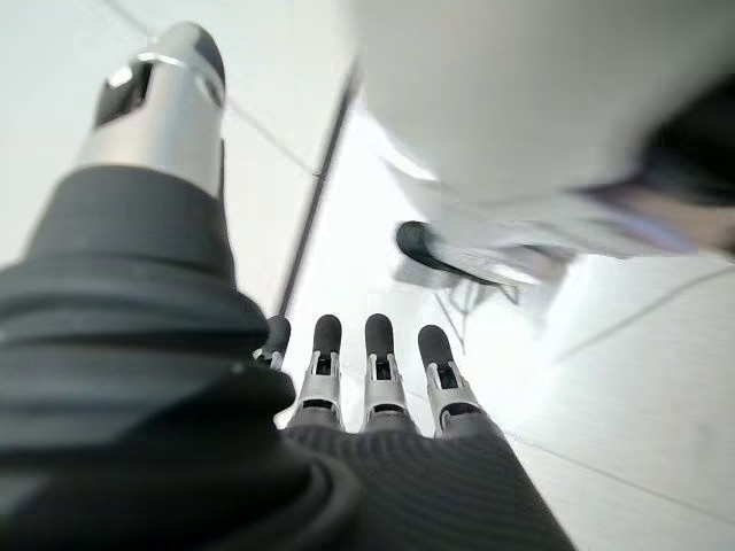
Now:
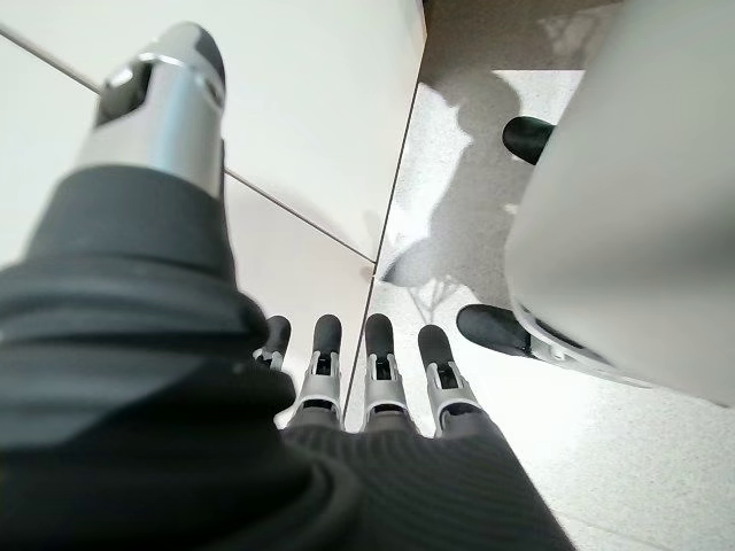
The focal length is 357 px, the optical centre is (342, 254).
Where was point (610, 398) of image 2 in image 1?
[510, 314]
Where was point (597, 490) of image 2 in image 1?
[487, 393]
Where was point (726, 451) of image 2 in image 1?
[609, 368]
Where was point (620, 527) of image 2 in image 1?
[503, 426]
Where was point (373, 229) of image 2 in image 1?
[308, 137]
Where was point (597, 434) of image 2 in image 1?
[494, 345]
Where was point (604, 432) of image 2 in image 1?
[500, 343]
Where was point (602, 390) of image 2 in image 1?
[504, 307]
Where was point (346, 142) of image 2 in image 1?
[263, 23]
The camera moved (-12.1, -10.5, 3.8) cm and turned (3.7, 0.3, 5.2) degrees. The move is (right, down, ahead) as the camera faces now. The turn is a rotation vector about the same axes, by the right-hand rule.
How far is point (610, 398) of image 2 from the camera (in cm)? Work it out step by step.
Same point in image 1: (510, 314)
Lens distortion: too large to triangulate
Depth ~ 55.7 cm
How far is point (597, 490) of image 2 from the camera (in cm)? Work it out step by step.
Same point in image 1: (487, 393)
Lens distortion: too large to triangulate
Depth ~ 54.3 cm
